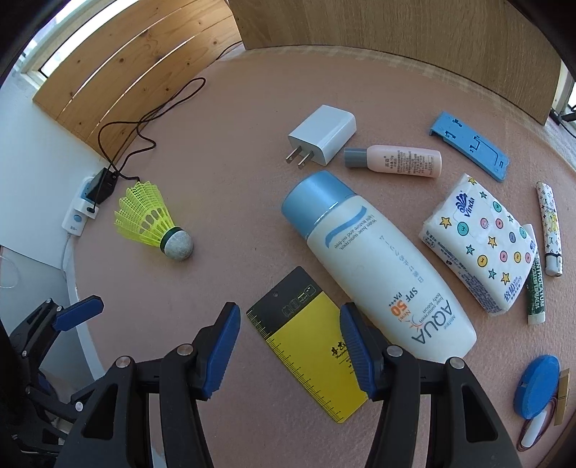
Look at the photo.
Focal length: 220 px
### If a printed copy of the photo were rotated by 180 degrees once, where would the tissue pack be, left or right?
left

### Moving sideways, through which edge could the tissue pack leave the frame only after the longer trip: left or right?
left

